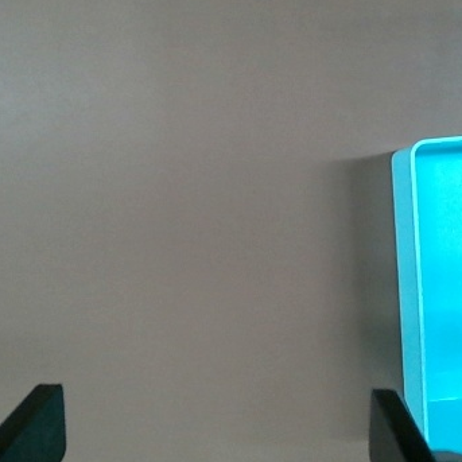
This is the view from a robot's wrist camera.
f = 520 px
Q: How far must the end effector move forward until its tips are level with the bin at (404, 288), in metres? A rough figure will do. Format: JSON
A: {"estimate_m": 0.39}
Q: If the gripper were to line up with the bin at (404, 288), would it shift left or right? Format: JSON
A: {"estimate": "right"}
